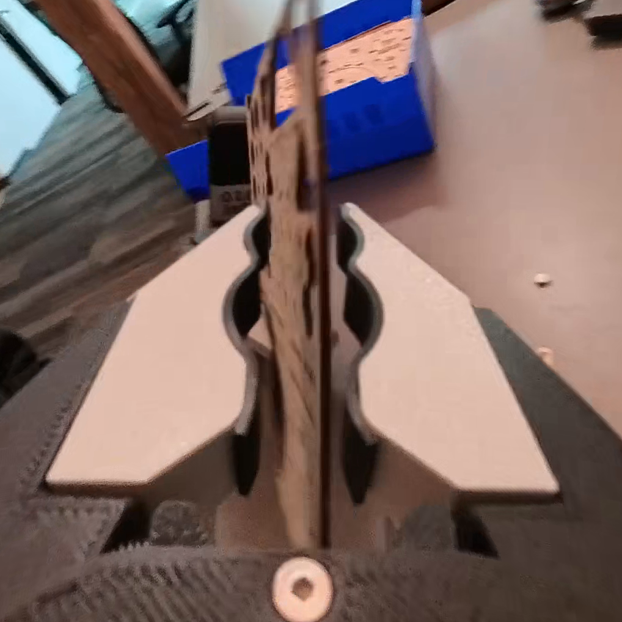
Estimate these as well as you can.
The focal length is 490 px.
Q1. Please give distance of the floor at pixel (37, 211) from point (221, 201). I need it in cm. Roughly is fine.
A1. Approx. 330 cm

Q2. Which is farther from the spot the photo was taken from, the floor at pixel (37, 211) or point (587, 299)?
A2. The floor at pixel (37, 211)

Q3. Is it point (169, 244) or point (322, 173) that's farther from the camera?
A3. Point (169, 244)

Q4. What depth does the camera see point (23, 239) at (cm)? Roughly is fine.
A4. Approx. 291 cm

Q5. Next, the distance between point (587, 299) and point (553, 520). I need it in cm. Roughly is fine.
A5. Approx. 30 cm

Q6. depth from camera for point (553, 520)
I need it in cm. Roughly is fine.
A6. Approx. 6 cm

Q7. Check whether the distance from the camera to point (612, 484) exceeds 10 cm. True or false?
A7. False

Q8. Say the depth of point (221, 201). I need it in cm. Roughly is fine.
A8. Approx. 34 cm

